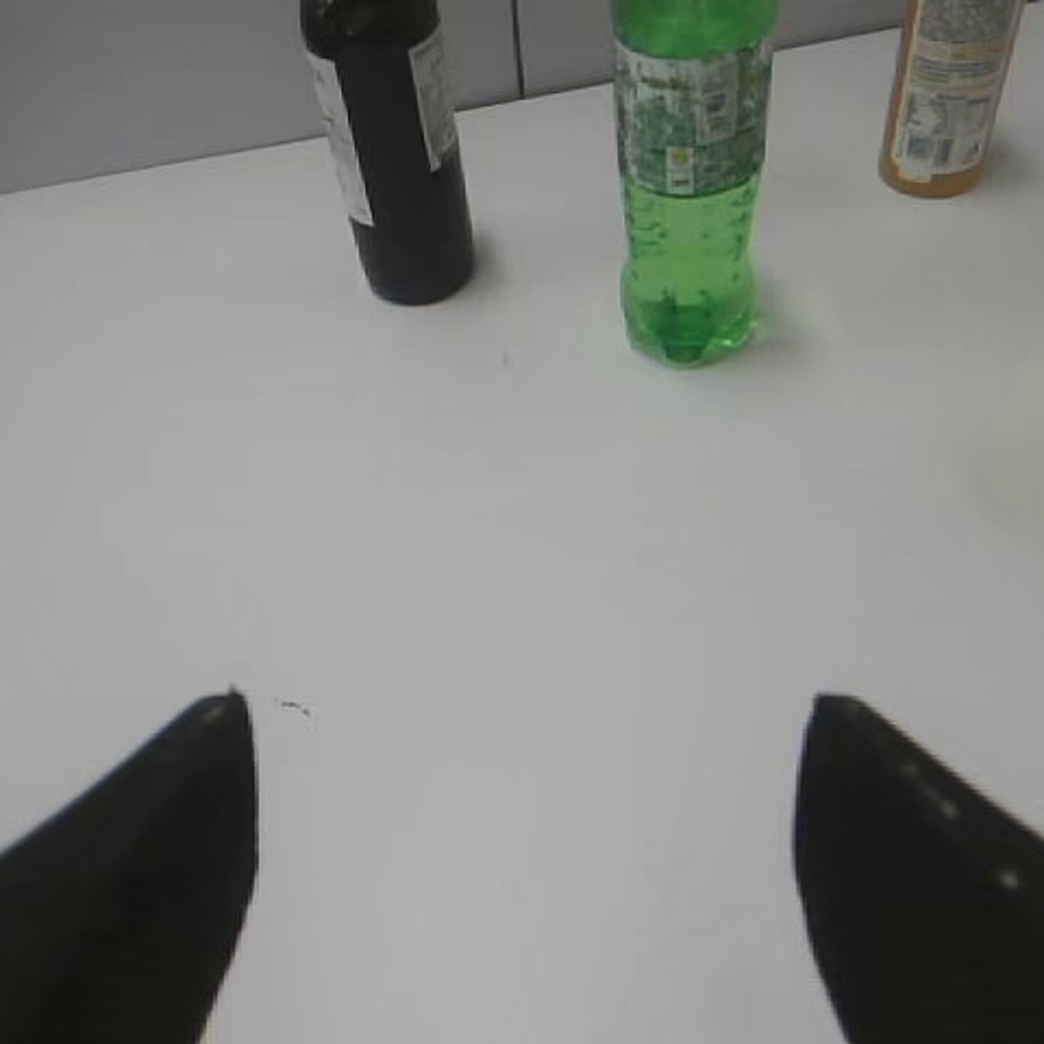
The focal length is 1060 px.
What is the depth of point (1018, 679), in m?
0.369
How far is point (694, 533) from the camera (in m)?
0.430
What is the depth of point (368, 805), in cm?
36.6
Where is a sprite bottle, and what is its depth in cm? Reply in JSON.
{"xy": [692, 55], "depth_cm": 37.8}
